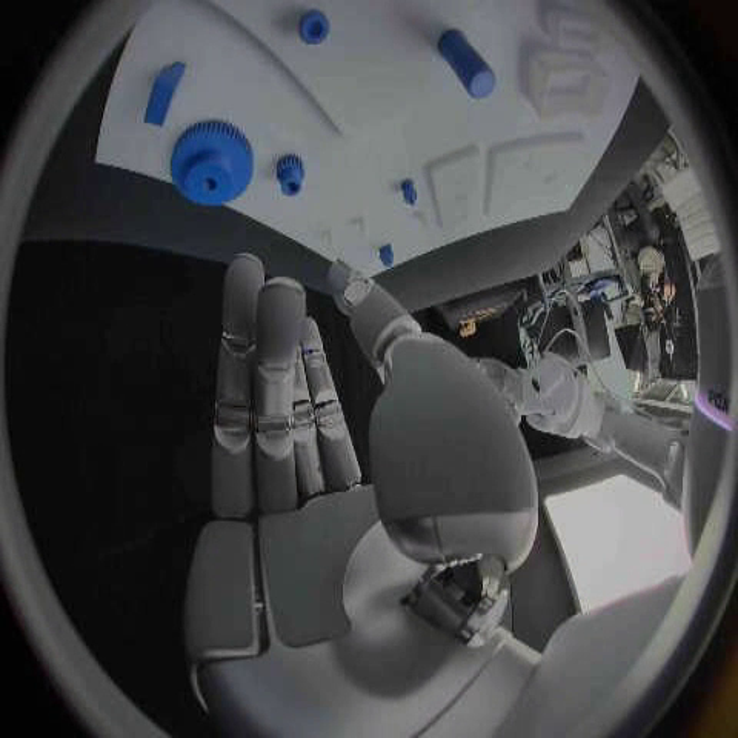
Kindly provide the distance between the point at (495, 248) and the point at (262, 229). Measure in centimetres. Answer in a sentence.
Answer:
Measured in 3D, the distance from the point at (495, 248) to the point at (262, 229) is 41.1 cm.
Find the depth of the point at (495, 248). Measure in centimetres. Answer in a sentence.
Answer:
From the viewpoint of this photo, the point at (495, 248) is 33.9 cm away.
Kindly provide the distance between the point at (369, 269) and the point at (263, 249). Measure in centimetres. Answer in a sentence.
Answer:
A straight line from the point at (369, 269) to the point at (263, 249) would be 17.9 cm long.
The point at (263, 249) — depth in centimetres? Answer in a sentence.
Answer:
The camera is separated from the point at (263, 249) by 22.6 cm.
